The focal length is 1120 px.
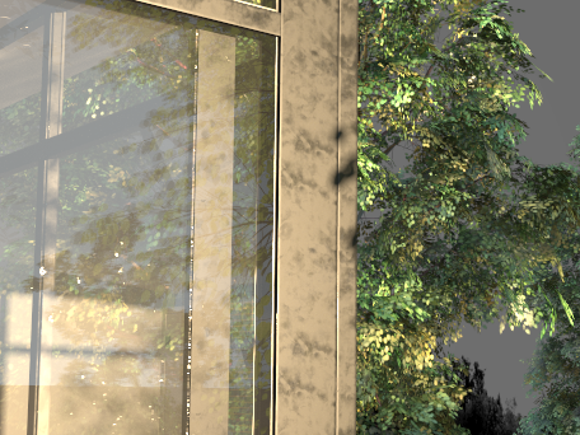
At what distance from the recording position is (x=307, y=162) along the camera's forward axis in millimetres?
2251

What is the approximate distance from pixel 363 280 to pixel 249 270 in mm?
8249

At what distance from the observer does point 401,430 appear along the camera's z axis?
8.99 m

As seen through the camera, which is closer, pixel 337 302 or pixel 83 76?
pixel 83 76

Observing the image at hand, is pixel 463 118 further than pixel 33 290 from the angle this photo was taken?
Yes

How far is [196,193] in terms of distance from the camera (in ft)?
6.86

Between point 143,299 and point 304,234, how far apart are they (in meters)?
0.39

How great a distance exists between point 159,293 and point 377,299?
24.5 feet

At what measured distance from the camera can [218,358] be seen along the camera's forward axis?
208cm

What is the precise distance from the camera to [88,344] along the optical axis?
1.92 meters

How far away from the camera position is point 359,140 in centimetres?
914

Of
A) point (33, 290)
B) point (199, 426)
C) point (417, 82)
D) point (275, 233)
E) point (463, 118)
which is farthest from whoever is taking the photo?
point (463, 118)

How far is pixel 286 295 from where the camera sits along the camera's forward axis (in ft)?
7.16

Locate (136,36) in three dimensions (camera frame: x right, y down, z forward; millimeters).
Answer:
(-278, -329, 2049)

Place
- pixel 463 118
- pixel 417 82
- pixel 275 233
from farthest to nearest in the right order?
pixel 463 118
pixel 417 82
pixel 275 233

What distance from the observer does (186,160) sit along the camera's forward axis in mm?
2085

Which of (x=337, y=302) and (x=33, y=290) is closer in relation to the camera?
(x=33, y=290)

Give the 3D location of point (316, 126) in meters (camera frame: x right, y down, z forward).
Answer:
(0.05, -0.18, 2.28)

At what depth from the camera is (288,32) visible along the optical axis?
226 centimetres

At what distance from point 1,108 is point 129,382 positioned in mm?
516

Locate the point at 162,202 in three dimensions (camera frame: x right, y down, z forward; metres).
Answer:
(-0.23, -0.03, 2.04)

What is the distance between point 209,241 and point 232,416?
33 cm

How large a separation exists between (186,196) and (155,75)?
0.23 metres
